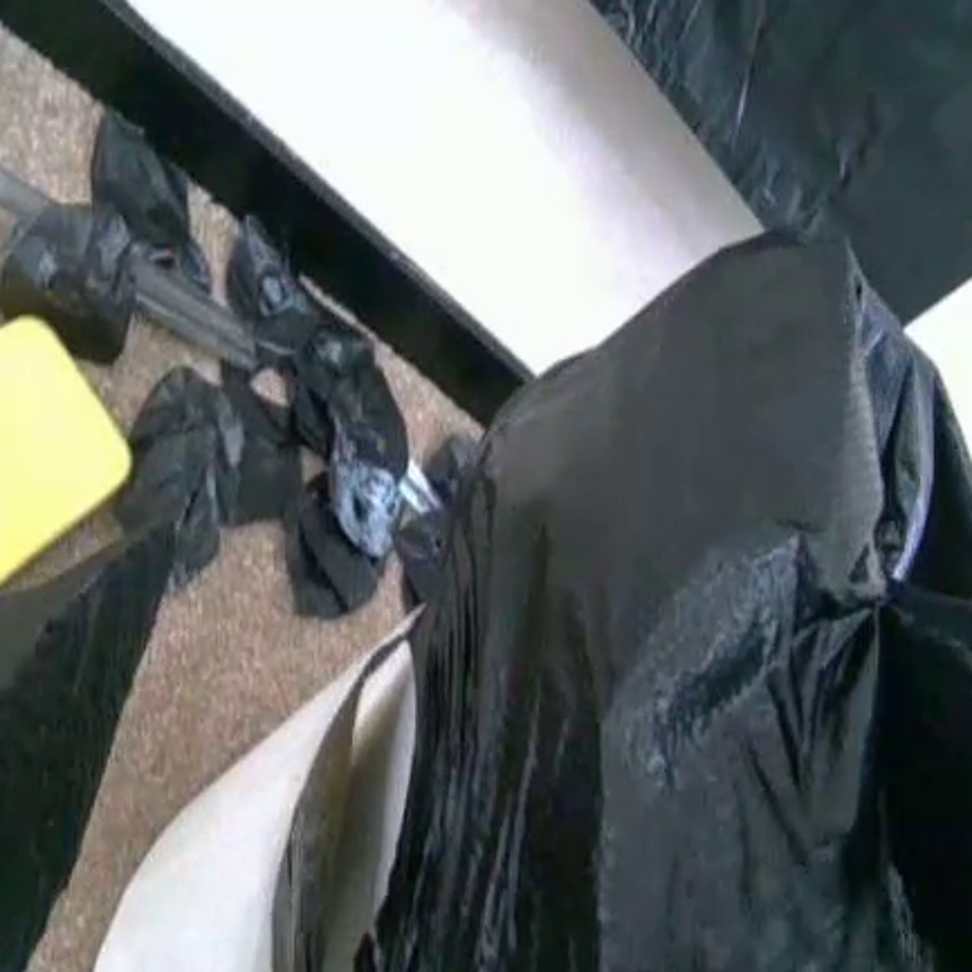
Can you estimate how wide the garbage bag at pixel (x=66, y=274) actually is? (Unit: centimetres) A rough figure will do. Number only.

6

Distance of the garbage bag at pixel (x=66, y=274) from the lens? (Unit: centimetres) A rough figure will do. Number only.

33

